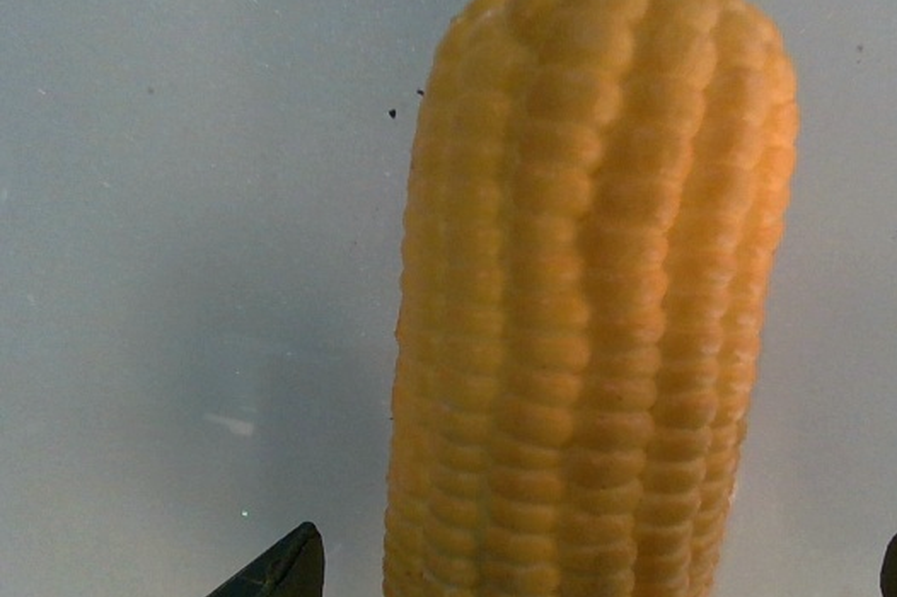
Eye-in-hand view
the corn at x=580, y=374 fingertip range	4 centimetres
